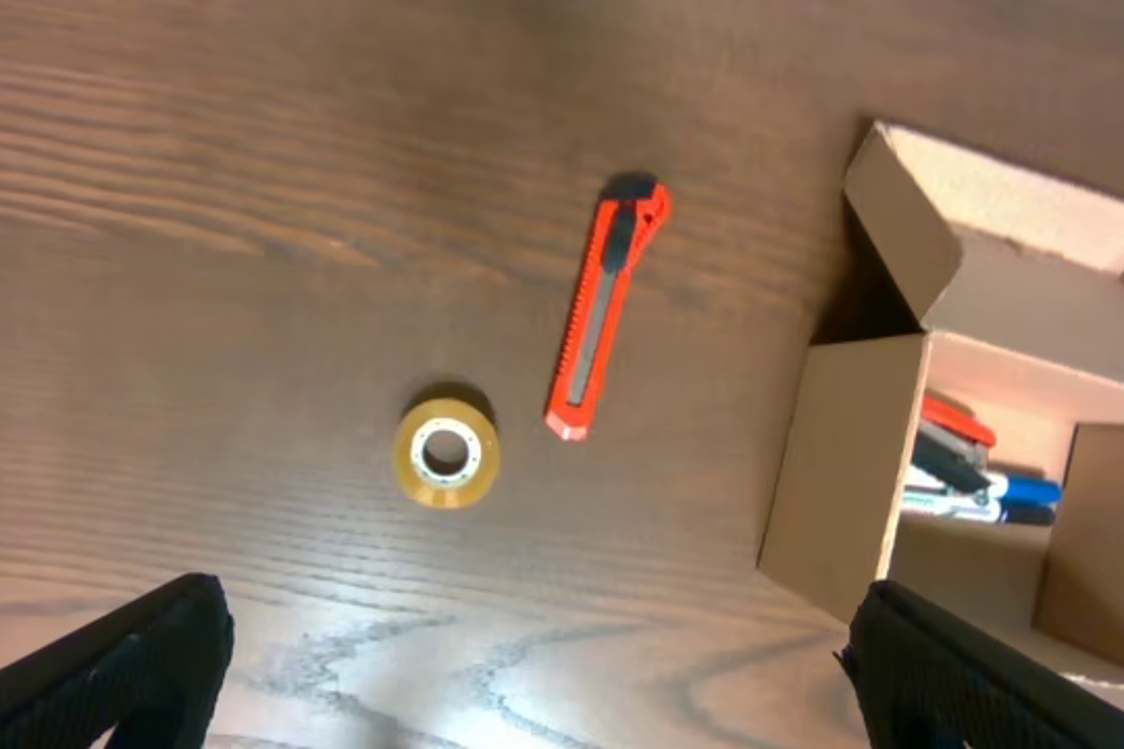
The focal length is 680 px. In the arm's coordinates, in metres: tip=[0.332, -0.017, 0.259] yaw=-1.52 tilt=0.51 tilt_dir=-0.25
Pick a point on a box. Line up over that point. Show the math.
Box: pixel (1041, 269)
Spot straight below the gripper: (449, 451)
Gap right in the picture ~ 0.340 m
Gap up in the picture ~ 0.107 m
Picture right, in the arm's axes = (cos(yaw), sin(yaw)) = (cos(-1.52), sin(-1.52)) = (0.051, -0.999)
Picture up, in the arm's axes = (-sin(yaw), cos(yaw)) = (0.999, 0.051)
Move = gap right * picture right + gap up * picture up = 0.340 * (0.051, -0.999) + 0.107 * (0.999, 0.051) = (0.124, -0.334) m
Target = tip + move = (0.332, -0.017) + (0.124, -0.334) = (0.456, -0.351) m
Length of the move = sqrt(0.124**2 + (-0.334)**2) = 0.356 m
Lined up already (within 0.02 m)? 0.356 >= 0.02, so no
